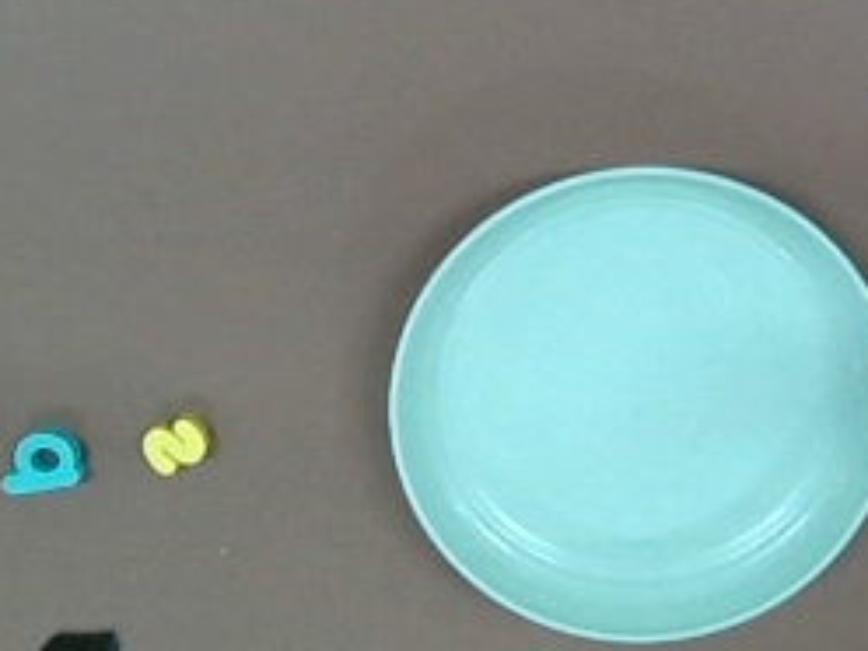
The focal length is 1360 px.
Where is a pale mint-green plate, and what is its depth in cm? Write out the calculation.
Location: (649, 386)
Edge pixels: (644, 169), (644, 642)
Apparent size = 642 - 169 = 473 px
True size ≈ 19.6 cm
Depth = focal length * true size / apparent size = 1360 * 19.6 / 473 = 56.4 cm
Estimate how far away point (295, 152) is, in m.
0.527
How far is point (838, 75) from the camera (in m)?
0.527
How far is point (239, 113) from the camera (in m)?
0.523
